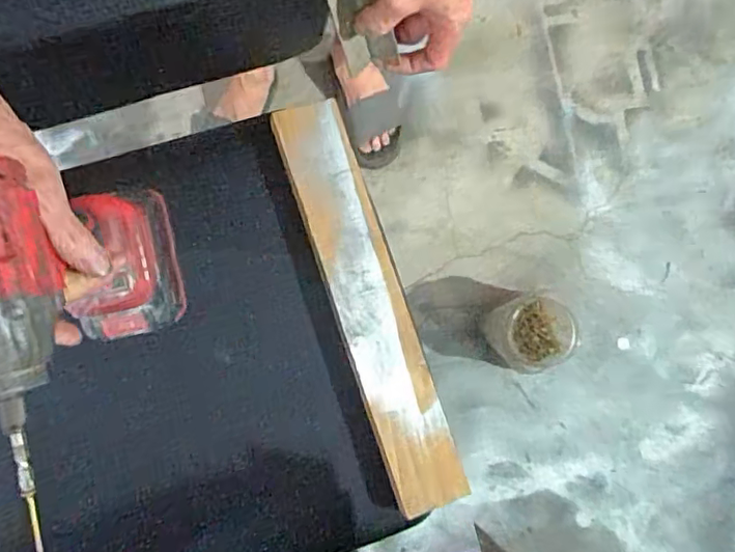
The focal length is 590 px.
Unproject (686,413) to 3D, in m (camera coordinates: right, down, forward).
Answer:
(0.587, 0.251, 1.102)

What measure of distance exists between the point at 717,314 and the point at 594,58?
0.56m

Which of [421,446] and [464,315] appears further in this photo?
[464,315]

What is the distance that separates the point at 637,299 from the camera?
1.12 m

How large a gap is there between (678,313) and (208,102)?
0.99 meters

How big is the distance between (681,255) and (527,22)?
55.8 centimetres

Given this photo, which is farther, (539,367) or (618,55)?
(618,55)

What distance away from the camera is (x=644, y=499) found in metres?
1.09

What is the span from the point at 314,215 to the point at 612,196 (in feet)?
2.44

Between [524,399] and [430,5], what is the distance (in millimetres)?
843

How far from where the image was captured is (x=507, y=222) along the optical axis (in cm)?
115.1

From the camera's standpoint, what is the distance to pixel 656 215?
45.75 inches

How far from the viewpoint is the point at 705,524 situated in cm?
109.9

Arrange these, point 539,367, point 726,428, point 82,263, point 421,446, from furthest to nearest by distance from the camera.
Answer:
point 726,428
point 539,367
point 421,446
point 82,263

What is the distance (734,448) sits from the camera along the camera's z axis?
1.10m

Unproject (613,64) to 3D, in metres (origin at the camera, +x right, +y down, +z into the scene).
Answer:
(0.494, -0.426, 1.185)

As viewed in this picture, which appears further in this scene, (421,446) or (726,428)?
(726,428)

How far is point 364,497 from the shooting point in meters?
0.66

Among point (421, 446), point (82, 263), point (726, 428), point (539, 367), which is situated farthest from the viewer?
point (726, 428)

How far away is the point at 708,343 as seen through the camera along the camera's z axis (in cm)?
111.2

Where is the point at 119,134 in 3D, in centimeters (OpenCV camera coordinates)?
(-47.4, -27.2, 112.3)

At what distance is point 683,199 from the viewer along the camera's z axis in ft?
3.85

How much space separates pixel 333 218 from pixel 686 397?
835mm
